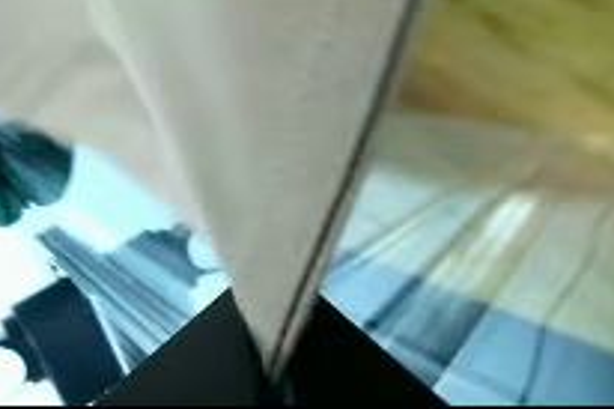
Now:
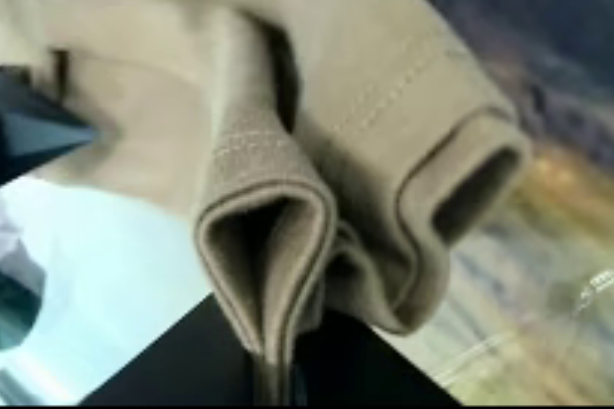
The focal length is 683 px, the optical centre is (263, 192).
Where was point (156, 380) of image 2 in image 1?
on the gripper
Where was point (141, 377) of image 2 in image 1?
on the gripper
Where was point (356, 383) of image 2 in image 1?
on the gripper
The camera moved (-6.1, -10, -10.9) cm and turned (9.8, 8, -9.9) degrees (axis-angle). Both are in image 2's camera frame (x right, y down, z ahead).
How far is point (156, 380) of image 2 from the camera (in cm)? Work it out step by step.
Match in image 1: it moves with the camera, so can't triangulate
Depth by eye ≈ 13.0 cm
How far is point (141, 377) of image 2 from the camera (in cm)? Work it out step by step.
Match in image 1: it moves with the camera, so can't triangulate
Depth by eye ≈ 13.2 cm
